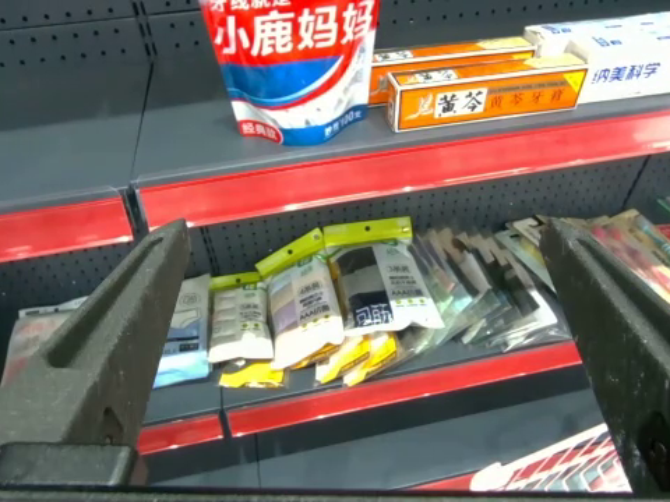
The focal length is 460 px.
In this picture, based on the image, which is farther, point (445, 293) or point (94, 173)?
point (445, 293)

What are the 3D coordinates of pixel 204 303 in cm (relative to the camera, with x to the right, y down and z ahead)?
(-21.9, 8.7, 75.7)

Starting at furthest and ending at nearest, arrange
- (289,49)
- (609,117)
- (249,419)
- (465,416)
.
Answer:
1. (465,416)
2. (249,419)
3. (609,117)
4. (289,49)

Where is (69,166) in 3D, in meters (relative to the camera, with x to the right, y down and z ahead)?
(-0.245, -0.077, 0.415)

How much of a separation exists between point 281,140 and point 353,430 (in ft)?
2.536

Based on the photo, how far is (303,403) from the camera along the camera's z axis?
68.5 cm

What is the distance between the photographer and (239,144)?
42.5cm

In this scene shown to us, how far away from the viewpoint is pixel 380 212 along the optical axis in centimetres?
84.1

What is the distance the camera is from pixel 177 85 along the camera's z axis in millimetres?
535

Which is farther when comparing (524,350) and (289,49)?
(524,350)

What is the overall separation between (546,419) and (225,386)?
72.6 cm

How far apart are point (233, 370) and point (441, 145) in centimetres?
48.1

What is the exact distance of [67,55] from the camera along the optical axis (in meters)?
0.567

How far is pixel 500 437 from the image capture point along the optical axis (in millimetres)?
1001

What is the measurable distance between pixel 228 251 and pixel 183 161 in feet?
1.377

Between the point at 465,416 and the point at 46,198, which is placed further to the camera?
the point at 465,416

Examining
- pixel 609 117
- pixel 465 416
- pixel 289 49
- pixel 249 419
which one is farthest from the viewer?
pixel 465 416

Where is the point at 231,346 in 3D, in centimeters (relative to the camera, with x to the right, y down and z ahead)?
(-16.2, 14.7, 70.1)

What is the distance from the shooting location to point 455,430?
39.81 inches

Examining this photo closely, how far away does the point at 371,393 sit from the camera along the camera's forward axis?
692mm

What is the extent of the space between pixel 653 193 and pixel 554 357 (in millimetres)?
496

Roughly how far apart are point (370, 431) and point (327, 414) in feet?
1.168

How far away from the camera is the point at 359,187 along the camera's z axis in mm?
414
